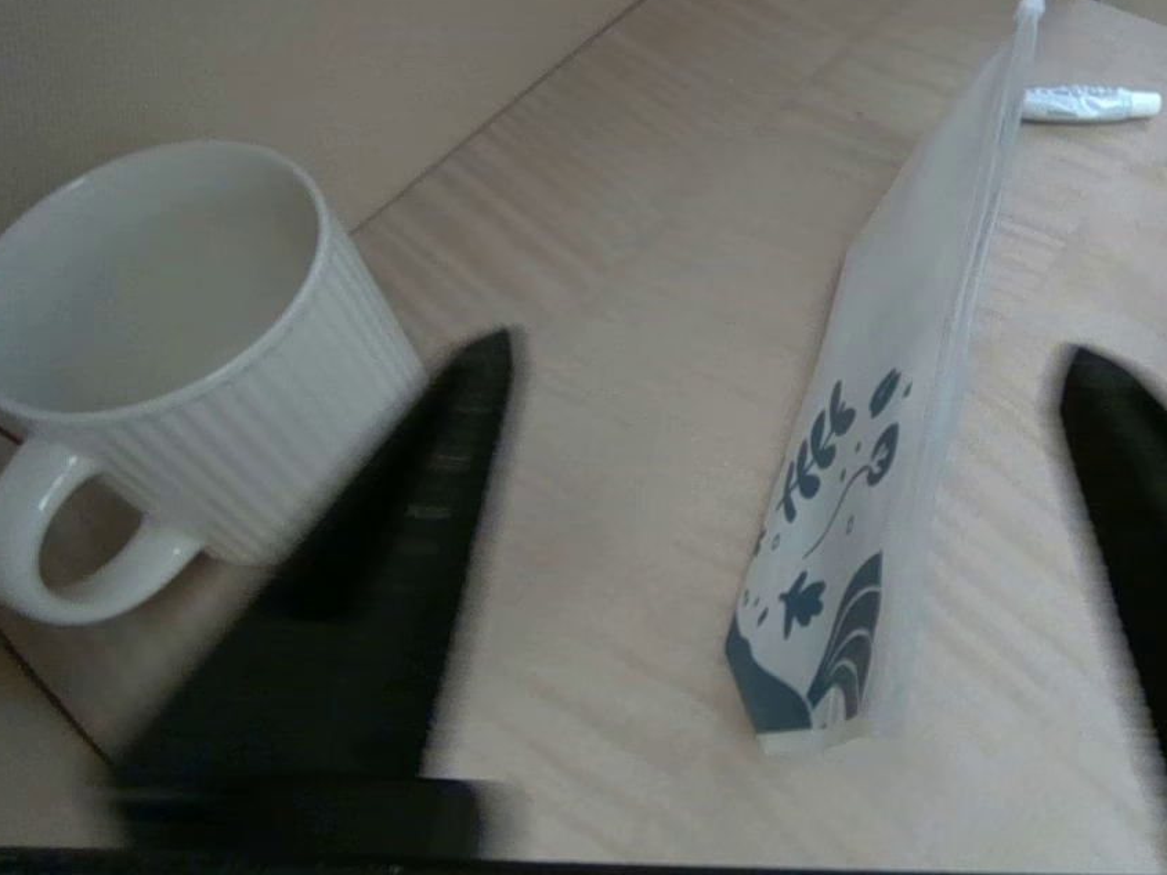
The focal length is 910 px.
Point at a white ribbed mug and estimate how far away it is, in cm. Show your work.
Pixel: (181, 337)
Edges: (98, 168), (229, 560)
Span in the image = √((229 - 98)² + (560 - 168)²) = 413 px
Real span ≈ 11.3 cm
Distance = focal length · real span / span in the image = 910 · 11.3 / 413 = 24.9 cm
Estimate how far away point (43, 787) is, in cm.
24.3
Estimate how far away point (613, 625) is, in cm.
26.7
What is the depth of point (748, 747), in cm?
24.8
